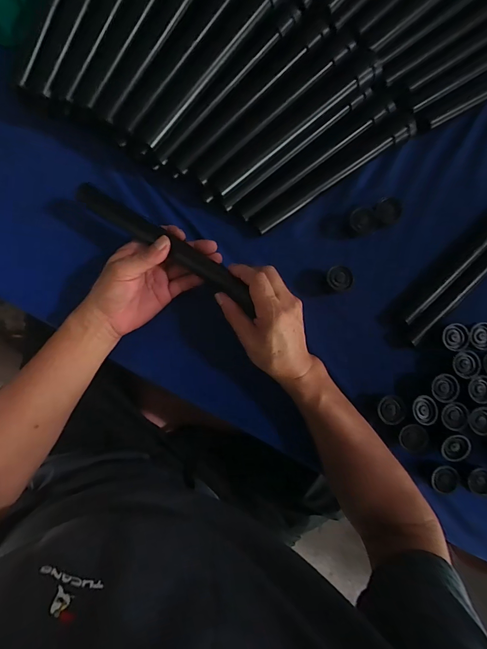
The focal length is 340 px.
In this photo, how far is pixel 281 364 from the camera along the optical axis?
369 millimetres

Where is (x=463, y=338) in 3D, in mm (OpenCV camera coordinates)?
(277, 18, 423)

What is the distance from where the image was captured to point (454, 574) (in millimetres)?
317

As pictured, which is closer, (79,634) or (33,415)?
(79,634)

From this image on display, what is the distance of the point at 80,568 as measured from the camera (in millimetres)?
233

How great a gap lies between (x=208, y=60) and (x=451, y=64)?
0.32m

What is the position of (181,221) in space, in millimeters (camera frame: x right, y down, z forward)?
(-82, -135, 442)

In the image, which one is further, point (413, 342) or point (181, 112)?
point (413, 342)

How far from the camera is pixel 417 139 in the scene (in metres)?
0.45

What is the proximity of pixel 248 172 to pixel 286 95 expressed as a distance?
0.331 ft

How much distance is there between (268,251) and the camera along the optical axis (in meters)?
0.44

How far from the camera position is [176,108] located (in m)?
0.38

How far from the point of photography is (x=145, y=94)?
14.97 inches

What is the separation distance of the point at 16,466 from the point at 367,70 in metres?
0.58

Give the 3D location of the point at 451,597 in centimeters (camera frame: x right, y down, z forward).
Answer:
(18.0, 23.6, 29.0)

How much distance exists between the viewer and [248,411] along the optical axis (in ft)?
1.44

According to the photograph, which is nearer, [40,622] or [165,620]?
[40,622]

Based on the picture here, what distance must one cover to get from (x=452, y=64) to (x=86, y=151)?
1.601 ft

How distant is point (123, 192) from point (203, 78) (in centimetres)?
16.3

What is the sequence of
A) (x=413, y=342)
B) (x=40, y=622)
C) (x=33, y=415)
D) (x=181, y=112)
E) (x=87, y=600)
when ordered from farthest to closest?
(x=413, y=342), (x=181, y=112), (x=33, y=415), (x=87, y=600), (x=40, y=622)

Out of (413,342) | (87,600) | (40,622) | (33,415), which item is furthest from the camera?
(413,342)

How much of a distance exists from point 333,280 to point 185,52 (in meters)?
0.31

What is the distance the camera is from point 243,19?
37.6 cm
